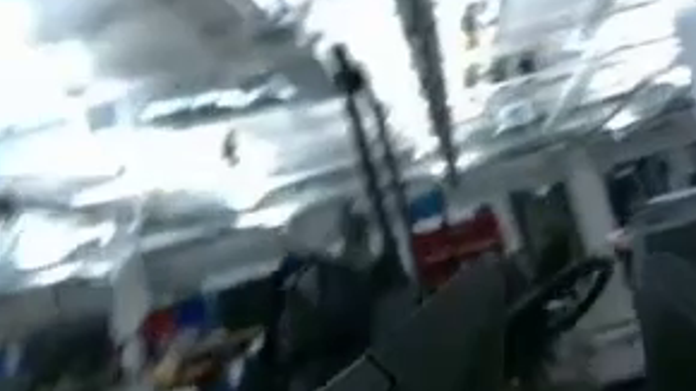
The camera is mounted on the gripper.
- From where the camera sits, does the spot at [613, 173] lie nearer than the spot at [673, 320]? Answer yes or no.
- No.
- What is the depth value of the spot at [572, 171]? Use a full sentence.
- The camera sees the spot at [572, 171] at a depth of 5.07 m.
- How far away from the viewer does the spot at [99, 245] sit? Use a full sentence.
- The camera is separated from the spot at [99, 245] by 5.47 m.
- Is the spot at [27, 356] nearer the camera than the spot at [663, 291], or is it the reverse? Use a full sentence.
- Checking the spot at [27, 356] against the spot at [663, 291], the one with less depth is the spot at [663, 291].
